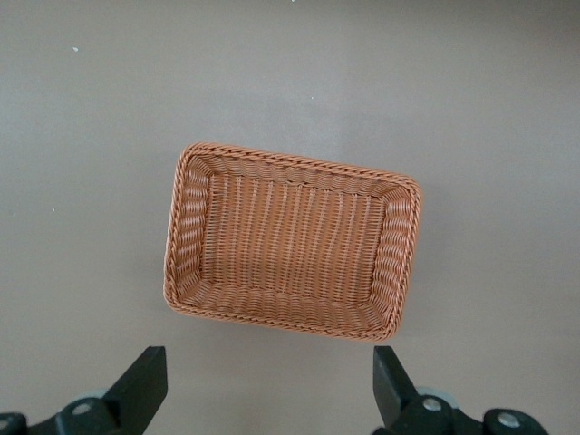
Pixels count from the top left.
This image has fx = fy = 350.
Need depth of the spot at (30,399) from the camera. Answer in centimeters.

59.1 cm

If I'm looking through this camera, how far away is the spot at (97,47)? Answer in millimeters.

529 mm

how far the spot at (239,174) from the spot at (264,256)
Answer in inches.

5.3 in

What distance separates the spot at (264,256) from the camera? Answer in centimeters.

56.5 cm

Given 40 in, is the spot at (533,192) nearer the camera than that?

yes

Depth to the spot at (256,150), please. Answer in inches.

18.7 in

